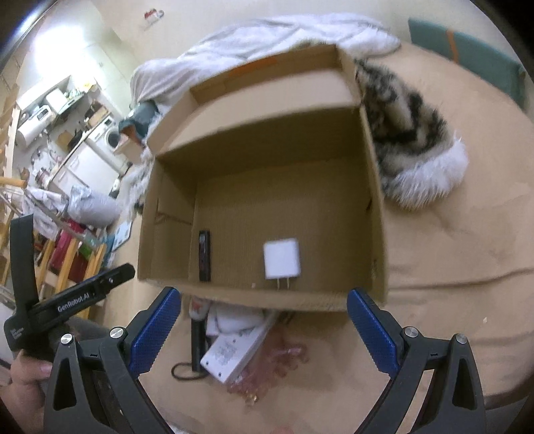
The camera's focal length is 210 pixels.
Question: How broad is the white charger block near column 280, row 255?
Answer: 0.042m wide.

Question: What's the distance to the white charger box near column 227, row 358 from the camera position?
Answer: 0.202m, roughly.

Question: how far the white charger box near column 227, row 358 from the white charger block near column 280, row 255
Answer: They're about 0.139m apart.

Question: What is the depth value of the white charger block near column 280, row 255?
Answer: 0.243m, roughly.

